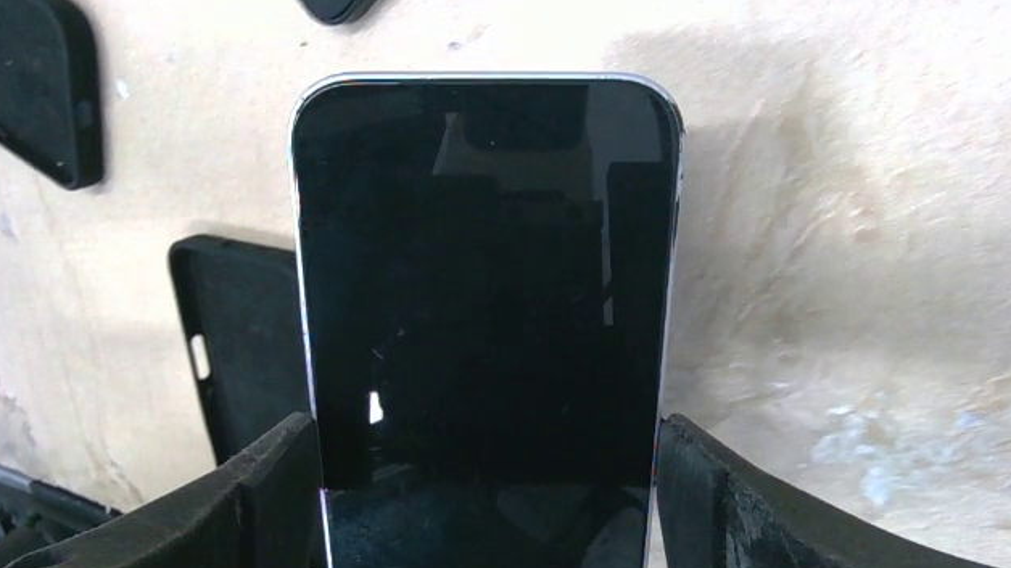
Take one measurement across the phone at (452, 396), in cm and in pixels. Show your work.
True span ~ 7.0 cm
Endpoints: (311, 396), (659, 396)
Span in pixels = 659 - 311 = 348 px
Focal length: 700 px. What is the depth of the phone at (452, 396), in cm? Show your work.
Depth = focal length * true span / span in pixels = 700 * 7.0 / 348 = 14.1 cm
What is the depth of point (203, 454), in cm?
34.1
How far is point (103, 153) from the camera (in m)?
0.281
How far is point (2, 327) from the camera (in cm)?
40.9
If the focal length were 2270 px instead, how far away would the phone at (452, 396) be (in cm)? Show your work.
Depth = focal length * true span / span in pixels = 2270 * 7.0 / 348 = 45.7 cm
